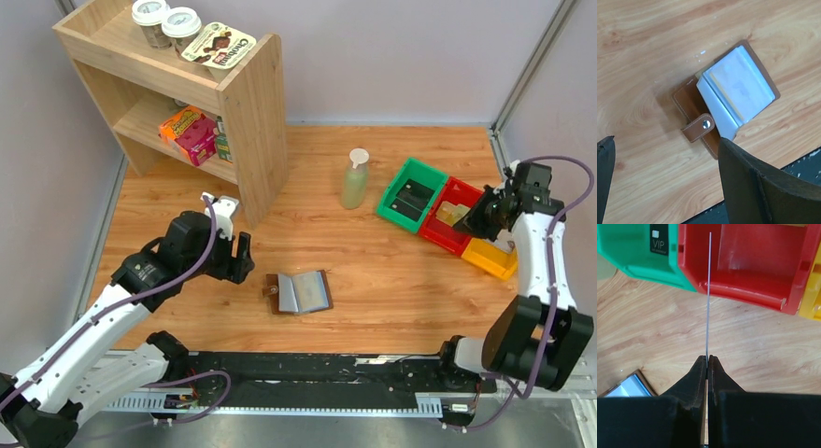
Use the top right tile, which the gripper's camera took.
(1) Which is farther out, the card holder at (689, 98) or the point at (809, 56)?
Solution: point at (809, 56)
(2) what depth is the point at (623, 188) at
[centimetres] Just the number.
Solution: 30.0
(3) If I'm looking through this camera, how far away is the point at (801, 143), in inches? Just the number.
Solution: 15.6
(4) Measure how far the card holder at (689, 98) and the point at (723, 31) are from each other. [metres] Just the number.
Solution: 0.118
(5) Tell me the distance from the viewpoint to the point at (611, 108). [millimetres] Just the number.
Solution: 292
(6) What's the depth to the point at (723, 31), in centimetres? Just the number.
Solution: 34.6
